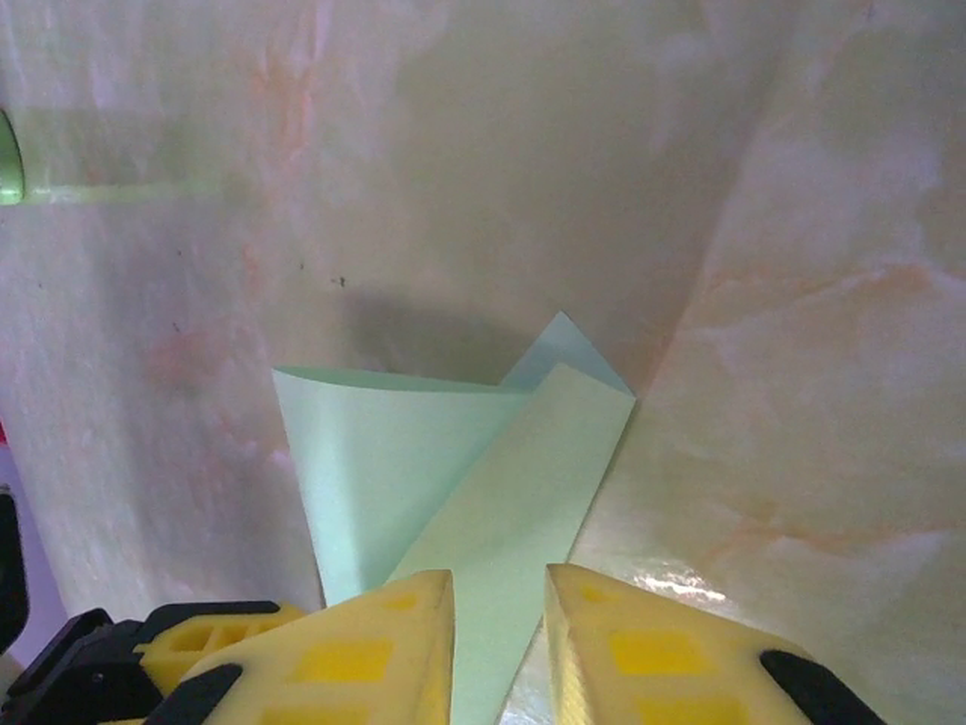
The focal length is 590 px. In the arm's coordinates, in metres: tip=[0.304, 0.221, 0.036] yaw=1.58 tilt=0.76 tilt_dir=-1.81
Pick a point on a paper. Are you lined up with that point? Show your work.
Paper: pixel (510, 520)
Where the gripper would land if lowered vertically: (571, 541)
Offset right in the image ≈ -0.010 m
Offset up in the image ≈ 0.004 m
Image right, in the arm's axes = (cos(yaw), sin(yaw)) = (cos(1.58), sin(1.58)) = (-0.009, 1.000)
Image up, in the arm's axes = (-sin(yaw), cos(yaw)) = (-1.000, -0.009)
Move = offset right × image right + offset up × image up = -0.010 × (-0.009, 1.000) + 0.004 × (-1.000, -0.009) = (-0.004, -0.010) m
Goal = tip + move = (0.304, 0.221) + (-0.004, -0.010) = (0.300, 0.211) m
Distance to move = √((-0.004)² + (-0.010)²) = 0.011 m
Lined up (within 0.02 m)? 0.011 < 0.02, so yes
